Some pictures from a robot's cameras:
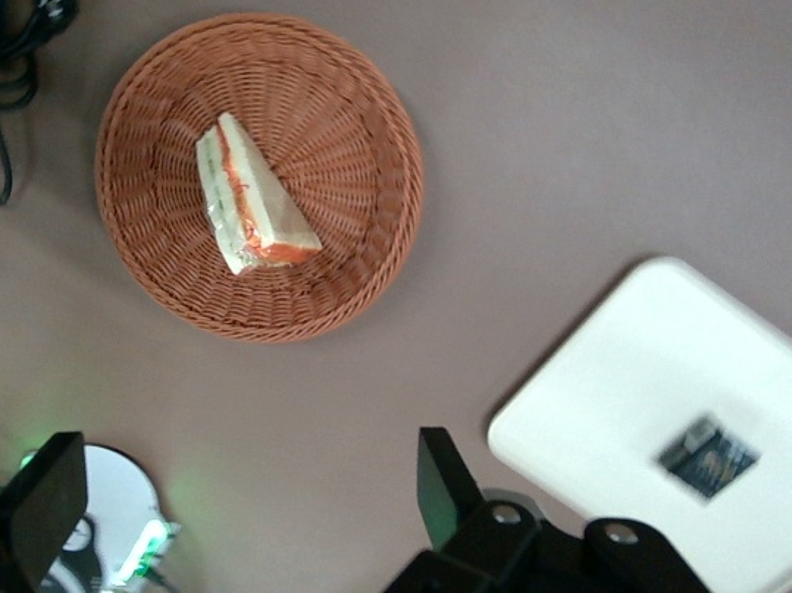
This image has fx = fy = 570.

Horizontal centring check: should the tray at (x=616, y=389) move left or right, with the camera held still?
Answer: Left.
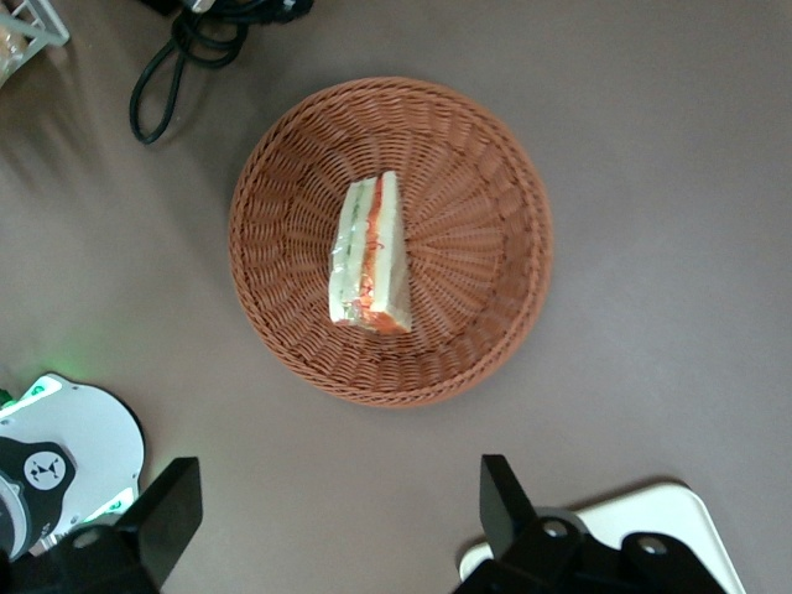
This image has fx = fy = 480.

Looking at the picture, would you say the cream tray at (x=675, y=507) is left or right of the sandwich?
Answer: Right.
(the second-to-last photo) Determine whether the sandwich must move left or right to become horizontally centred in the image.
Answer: Right.
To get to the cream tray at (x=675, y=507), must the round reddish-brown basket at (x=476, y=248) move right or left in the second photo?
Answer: Right.
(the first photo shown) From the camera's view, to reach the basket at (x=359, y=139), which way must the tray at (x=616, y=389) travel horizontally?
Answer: Left.
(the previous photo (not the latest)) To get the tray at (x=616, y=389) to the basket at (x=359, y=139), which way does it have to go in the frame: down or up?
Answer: Up.
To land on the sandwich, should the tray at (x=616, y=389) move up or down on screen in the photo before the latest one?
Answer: Up.
